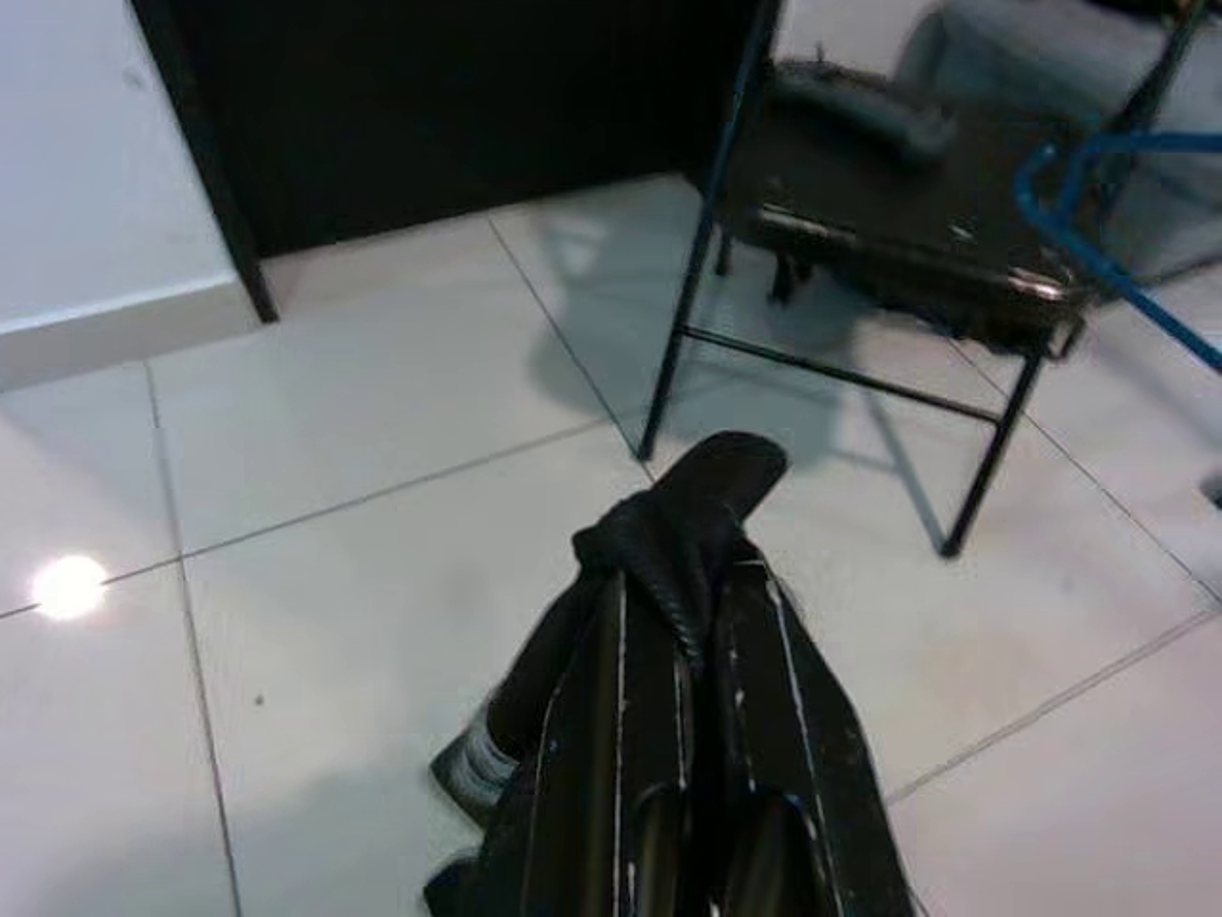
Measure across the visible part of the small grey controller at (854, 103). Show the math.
Real size ~ 21.2 cm
Edge pixels: (775, 71), (949, 142)
Apparent size = sqrt((949 - 775)**2 + (142 - 71)**2) = 188 px
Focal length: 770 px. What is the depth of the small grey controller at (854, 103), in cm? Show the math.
Distance = focal length * real size / apparent size = 770 * 21.2 / 188 = 86.8 cm
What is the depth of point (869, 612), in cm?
86.3
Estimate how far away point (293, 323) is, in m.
1.06
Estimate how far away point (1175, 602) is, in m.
0.91
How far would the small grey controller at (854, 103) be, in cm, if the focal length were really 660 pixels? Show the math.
Distance = focal length * real size / apparent size = 660 * 21.2 / 188 = 74.4 cm
